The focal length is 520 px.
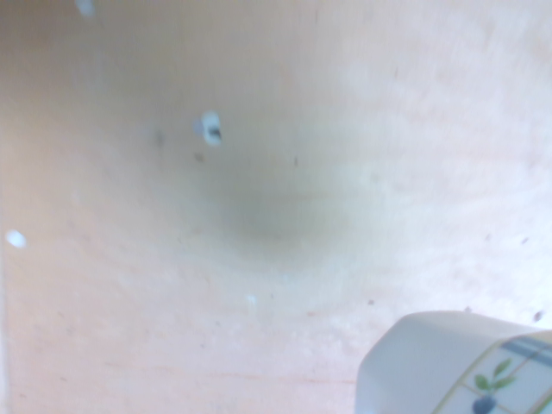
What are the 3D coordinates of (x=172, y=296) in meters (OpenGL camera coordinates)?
(-0.045, -0.040, -0.225)

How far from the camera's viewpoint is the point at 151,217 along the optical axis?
8.61 inches

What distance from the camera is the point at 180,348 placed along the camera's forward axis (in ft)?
0.749

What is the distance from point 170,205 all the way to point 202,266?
2.9 cm

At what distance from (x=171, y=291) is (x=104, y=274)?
2.9cm

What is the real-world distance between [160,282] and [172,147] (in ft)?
0.191

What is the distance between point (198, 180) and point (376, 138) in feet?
0.245

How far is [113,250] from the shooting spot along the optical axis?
0.221m

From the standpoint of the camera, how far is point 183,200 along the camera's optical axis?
0.714 feet

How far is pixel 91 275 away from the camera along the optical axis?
0.731 ft

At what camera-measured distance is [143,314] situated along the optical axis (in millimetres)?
226

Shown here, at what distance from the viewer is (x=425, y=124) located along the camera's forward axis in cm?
21.0

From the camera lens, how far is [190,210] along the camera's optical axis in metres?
0.218

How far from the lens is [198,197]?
217mm

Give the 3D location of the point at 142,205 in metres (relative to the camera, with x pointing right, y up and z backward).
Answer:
(-0.056, -0.001, -0.218)

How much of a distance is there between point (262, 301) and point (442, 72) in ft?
0.390

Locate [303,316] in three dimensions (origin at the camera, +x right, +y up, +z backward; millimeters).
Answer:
(11, -49, -226)

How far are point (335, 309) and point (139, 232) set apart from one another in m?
0.089
